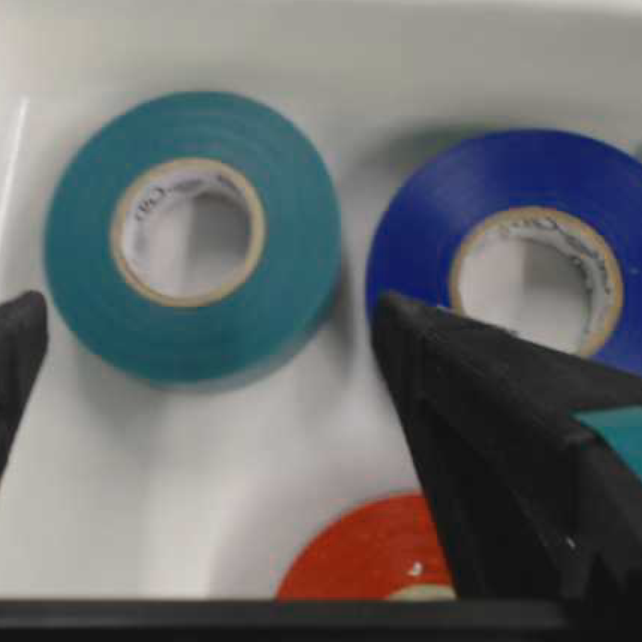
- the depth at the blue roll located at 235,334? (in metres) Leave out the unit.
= 0.216
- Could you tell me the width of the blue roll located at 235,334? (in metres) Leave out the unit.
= 0.070
